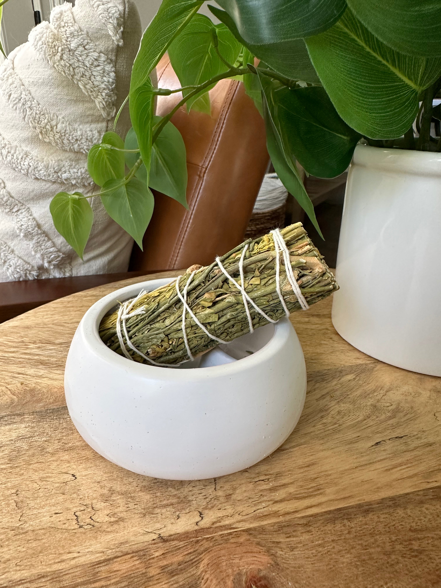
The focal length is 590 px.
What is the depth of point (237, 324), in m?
0.30
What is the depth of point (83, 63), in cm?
48.2
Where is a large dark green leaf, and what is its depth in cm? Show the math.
Pixel: (287, 167)
Endpoints: (263, 93), (322, 237)
Span in pixels = √((322 - 263)² + (237 - 93)²) = 156 px
True span ≈ 8.7 cm
Distance from the camera = focal length · true span / span in pixels = 590 · 8.7 / 156 = 32.9 cm
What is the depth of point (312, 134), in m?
0.34
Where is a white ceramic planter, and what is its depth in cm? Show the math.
Pixel: (184, 400)
Endpoints: (66, 396), (303, 403)
Span in pixels = √((303 - 66)² + (403 - 396)²) = 237 px
True span ≈ 11.0 cm
Distance from the camera = focal length · true span / span in pixels = 590 · 11.0 / 237 = 27.4 cm
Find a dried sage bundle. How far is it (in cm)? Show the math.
Pixel: (221, 300)
Endpoints: (108, 346), (321, 256)
Span in pixels = √((321 - 108)² + (346 - 256)²) = 231 px
True span ≈ 11.7 cm
Distance from the camera = focal length · true span / span in pixels = 590 · 11.7 / 231 = 29.9 cm
